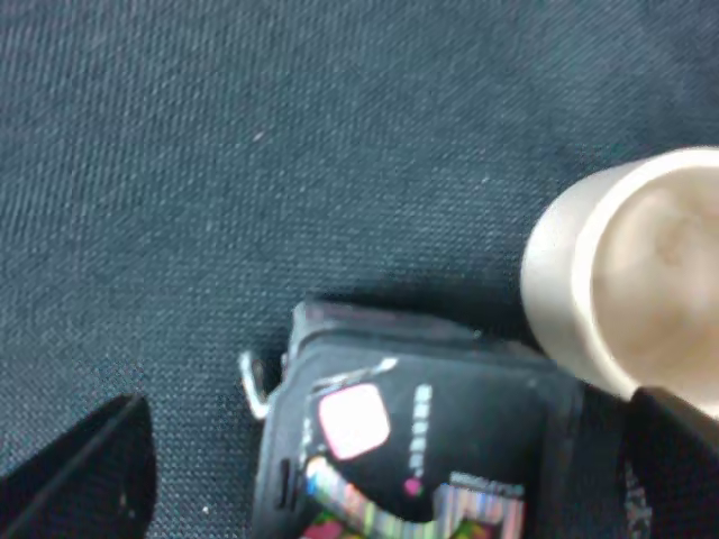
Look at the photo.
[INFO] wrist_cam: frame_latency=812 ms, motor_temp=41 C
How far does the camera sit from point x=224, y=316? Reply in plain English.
The depth is 16.7 centimeters.
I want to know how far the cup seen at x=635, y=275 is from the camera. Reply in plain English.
17.6 centimeters from the camera.
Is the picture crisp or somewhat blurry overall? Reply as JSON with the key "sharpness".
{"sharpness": "somewhat blurry"}
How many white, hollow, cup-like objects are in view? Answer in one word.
One
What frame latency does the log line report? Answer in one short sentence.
The log line reports a frame latency of 812 ms.
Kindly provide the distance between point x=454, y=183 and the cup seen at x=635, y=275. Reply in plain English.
The distance is about 5.2 centimeters.
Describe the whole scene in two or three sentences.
A dark box-like object with a colourful, patterned face and a pale pink square sits on dark woven fabric. A white, hollow, cup-like object lies at the right, partly out of frame. Blurry dark shapes, probably the gripper's fingers, show at the lower left and lower right.
